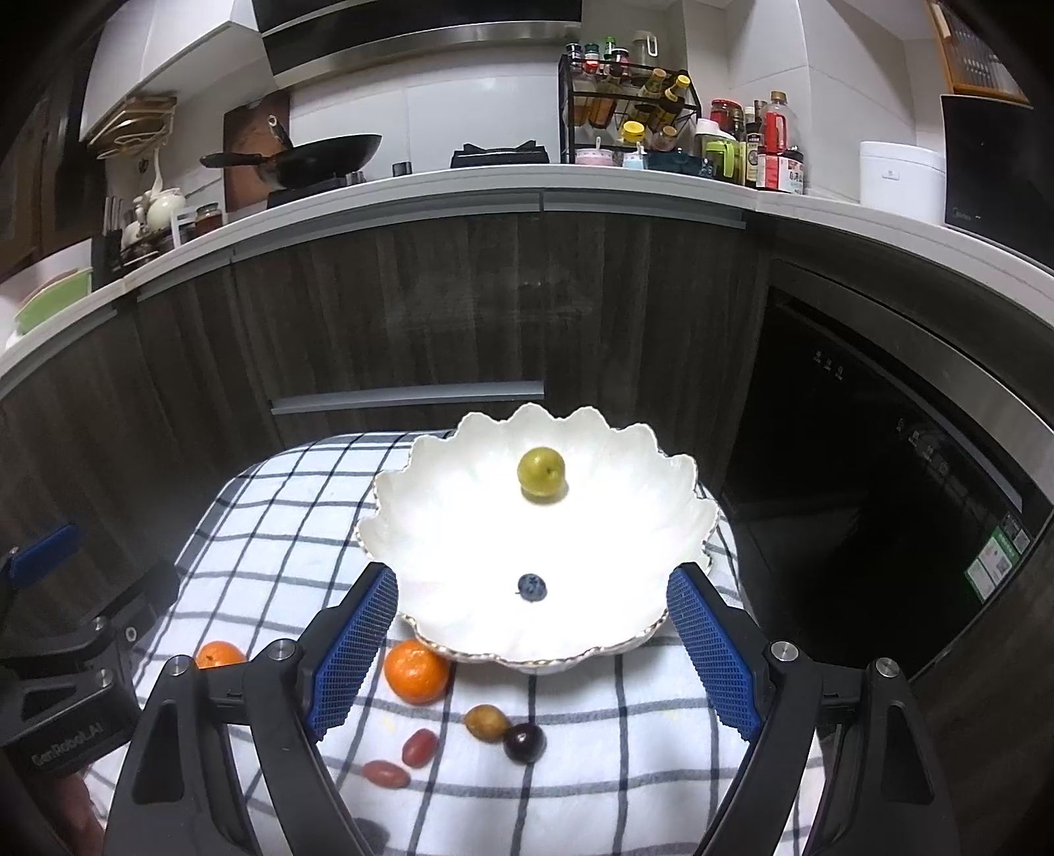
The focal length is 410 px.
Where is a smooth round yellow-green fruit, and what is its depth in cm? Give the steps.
Position in the image: (539, 471)
Edge pixels: (541, 447), (541, 498)
Size in the image = 498 − 447 = 51 px
True size ≈ 4.9 cm
Depth = focal length × true size / size in the image = 410 × 4.9 / 51 = 39.4 cm
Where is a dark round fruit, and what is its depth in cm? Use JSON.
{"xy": [525, 741], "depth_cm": 20.1}
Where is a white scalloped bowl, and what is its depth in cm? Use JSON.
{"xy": [455, 527], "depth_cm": 37.6}
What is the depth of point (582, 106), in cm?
73.3
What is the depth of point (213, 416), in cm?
74.5
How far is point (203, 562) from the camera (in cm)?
32.3
